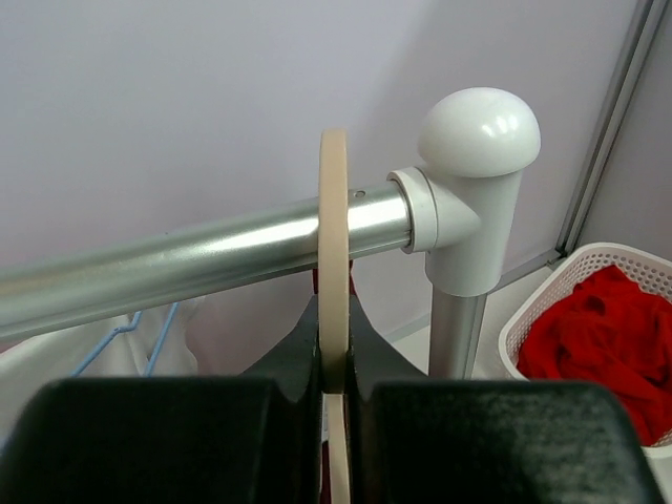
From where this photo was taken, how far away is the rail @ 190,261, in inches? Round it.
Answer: 4 in
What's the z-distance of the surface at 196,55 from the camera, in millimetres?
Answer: 339 mm
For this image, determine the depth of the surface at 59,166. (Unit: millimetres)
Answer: 336 mm
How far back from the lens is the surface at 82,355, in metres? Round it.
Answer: 0.27 m
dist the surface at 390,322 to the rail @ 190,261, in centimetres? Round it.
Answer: 64 cm
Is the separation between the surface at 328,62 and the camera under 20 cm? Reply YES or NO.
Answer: NO
